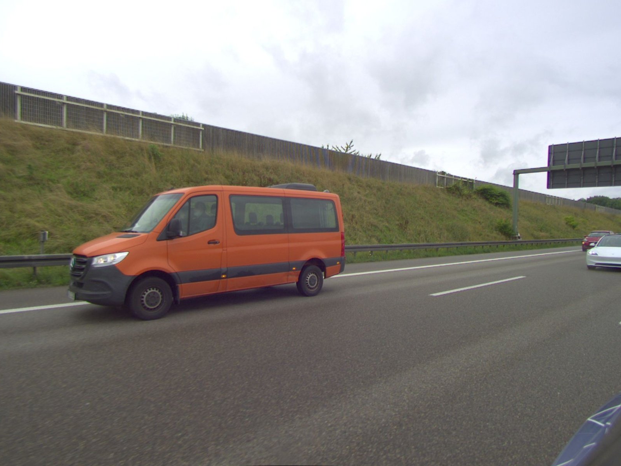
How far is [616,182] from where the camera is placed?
36322mm

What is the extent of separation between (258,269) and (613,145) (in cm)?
4150

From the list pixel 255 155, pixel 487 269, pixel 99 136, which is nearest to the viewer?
pixel 487 269

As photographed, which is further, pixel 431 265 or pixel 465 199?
pixel 465 199

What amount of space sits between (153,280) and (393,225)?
82.4ft

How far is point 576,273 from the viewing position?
45.9ft

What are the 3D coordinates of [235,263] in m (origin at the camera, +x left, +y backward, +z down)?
(1.44, -7.29, 0.56)

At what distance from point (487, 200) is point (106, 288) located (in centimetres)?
5226

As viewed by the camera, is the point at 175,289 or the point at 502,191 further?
the point at 502,191

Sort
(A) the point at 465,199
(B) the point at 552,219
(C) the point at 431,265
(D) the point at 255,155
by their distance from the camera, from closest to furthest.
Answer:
(C) the point at 431,265 < (D) the point at 255,155 < (A) the point at 465,199 < (B) the point at 552,219

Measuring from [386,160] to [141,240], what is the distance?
121 feet

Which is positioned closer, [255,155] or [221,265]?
[221,265]

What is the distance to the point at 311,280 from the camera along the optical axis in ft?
28.8

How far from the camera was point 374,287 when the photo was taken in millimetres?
9966

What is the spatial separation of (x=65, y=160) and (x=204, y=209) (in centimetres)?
1492

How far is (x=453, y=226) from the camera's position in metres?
35.3

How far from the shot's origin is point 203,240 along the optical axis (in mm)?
6830

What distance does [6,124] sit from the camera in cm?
1778

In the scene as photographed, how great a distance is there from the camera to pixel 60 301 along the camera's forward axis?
7.65 m

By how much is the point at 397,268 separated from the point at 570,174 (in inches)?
1313

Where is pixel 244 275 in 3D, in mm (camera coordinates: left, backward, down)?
(1281, -7418, 782)

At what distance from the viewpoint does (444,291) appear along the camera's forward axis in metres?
9.58

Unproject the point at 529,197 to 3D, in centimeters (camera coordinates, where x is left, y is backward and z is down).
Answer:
(-3840, -6983, -603)
